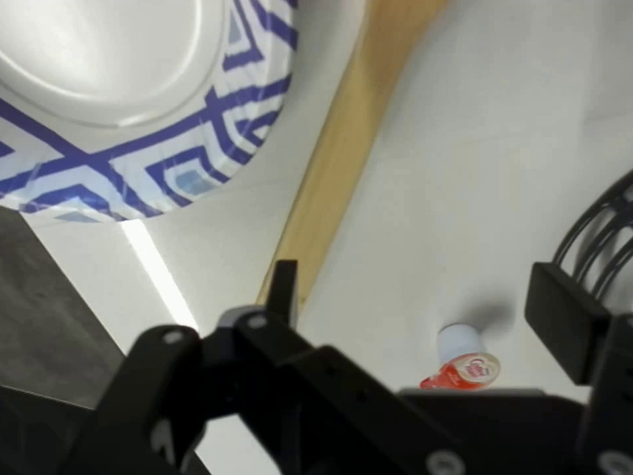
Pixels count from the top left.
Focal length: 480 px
Q: the depth at the creamer cup at (458, 359)? A rough figure will do.
A: About 27 cm from the camera.
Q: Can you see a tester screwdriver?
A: no
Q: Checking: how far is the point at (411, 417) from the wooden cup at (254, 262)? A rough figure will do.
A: I can't answer that: there isn't a wooden cup in the photo.
Q: Work out how far the point at (333, 278) is from the point at (535, 284). A rough figure will do.
A: ~12 cm
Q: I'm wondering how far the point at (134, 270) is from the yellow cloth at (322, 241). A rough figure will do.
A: I don't see any yellow cloth in this image.
